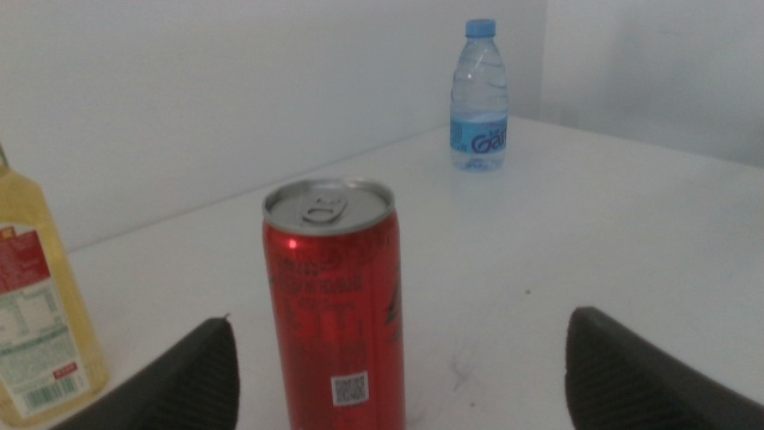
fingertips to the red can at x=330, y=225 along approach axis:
8.3 cm
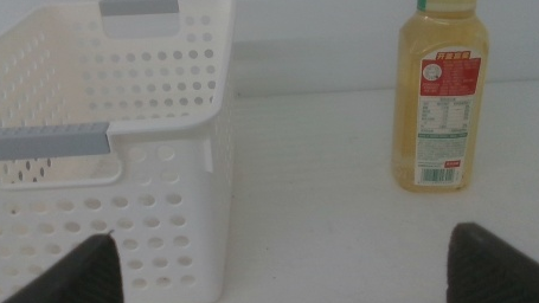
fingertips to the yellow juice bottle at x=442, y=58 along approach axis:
26.9 cm
